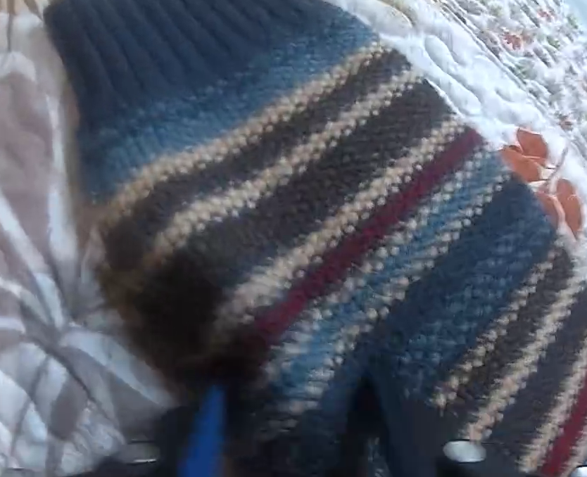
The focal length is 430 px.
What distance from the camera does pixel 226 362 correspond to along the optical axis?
0.103 m

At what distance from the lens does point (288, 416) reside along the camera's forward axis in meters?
0.098

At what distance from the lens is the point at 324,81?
14.0 centimetres

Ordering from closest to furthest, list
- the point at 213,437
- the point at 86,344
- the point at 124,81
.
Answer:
1. the point at 213,437
2. the point at 86,344
3. the point at 124,81

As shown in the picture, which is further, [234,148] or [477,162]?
[477,162]

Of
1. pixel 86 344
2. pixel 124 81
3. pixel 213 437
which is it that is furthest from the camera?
pixel 124 81

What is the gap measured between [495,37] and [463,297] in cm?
16.0

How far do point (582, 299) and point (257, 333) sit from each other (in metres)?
0.131

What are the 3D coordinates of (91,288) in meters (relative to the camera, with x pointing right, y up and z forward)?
(-0.057, -0.013, 0.112)

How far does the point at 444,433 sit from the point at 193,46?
138mm

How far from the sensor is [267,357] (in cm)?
10.0

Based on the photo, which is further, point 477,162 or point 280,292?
point 477,162

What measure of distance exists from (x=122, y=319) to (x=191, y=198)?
0.126 ft

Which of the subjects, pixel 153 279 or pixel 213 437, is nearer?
pixel 213 437

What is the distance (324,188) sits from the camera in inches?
4.86

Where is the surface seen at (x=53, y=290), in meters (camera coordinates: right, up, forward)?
(-0.068, -0.014, 0.109)

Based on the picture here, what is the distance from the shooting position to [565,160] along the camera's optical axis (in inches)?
7.12

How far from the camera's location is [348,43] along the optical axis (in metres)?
0.151

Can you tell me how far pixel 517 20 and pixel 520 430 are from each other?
230mm

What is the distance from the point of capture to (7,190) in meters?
0.114

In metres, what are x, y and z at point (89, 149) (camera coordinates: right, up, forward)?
(-0.063, 0.028, 0.122)

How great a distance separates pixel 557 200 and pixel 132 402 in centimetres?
18.4

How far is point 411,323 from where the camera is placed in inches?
4.57
